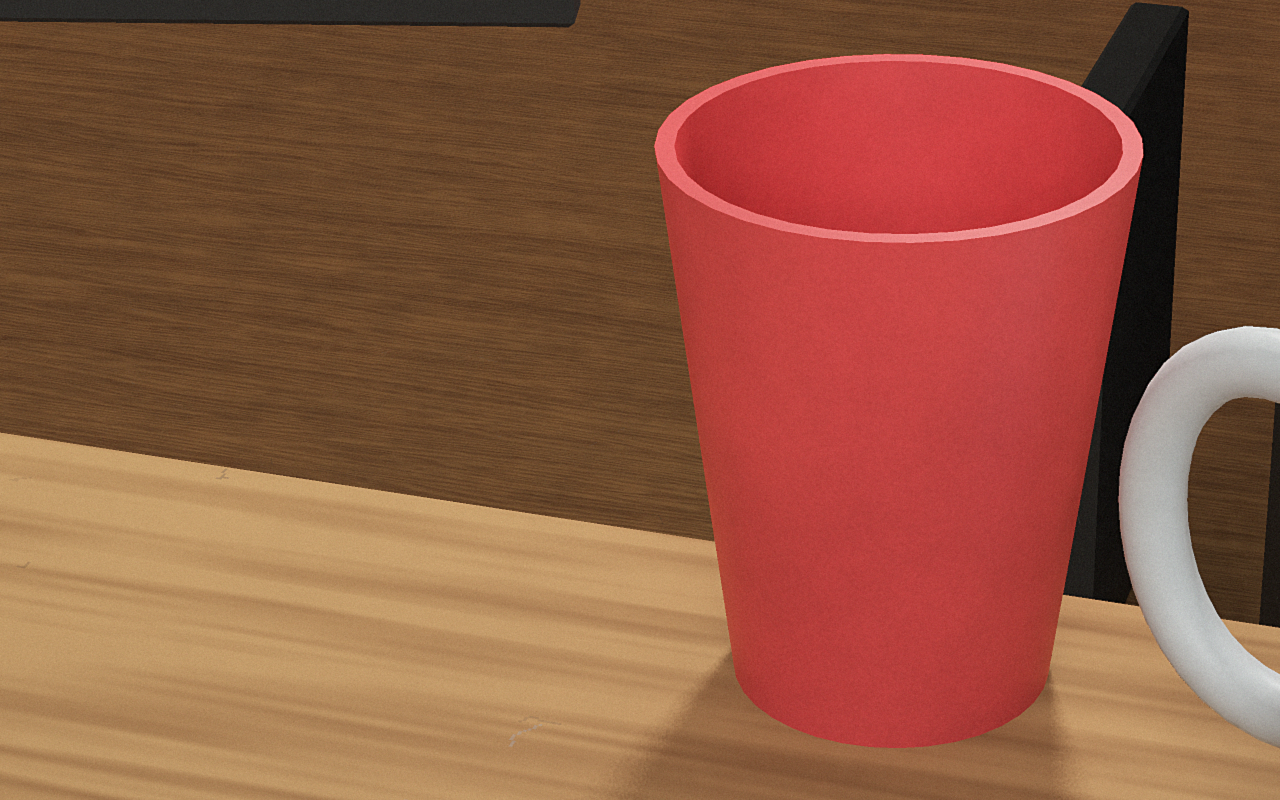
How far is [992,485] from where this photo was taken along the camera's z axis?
1.609 feet

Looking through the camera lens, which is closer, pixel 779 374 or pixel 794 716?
pixel 779 374

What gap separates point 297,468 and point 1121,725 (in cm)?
188.8

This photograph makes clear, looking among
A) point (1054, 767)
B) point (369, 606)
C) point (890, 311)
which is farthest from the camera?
point (369, 606)

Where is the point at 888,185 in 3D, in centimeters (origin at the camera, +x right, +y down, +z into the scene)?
(4.0, -3.5, 53.3)

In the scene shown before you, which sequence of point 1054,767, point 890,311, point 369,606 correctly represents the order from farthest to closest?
1. point 369,606
2. point 1054,767
3. point 890,311

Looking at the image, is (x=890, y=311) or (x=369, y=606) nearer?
(x=890, y=311)

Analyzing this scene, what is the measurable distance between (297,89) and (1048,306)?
260.7cm

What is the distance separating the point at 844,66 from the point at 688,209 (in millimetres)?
57

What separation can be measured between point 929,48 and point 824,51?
9.9 centimetres

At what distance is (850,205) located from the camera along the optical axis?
534 mm

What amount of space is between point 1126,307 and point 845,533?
156.0cm

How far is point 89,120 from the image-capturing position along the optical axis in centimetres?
298.6

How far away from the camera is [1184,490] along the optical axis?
48.1 cm

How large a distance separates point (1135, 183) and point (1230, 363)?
4.0 centimetres

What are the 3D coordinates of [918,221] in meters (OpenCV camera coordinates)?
(0.045, -0.029, 0.535)

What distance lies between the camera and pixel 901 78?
20.75 inches

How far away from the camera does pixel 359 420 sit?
2.444 meters

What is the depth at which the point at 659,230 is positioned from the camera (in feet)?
8.987

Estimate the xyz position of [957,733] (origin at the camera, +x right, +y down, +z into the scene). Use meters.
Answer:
(0.050, 0.052, 0.516)

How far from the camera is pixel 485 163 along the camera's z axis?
2875 mm

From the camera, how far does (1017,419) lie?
48.6cm

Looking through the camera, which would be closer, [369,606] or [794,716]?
[794,716]
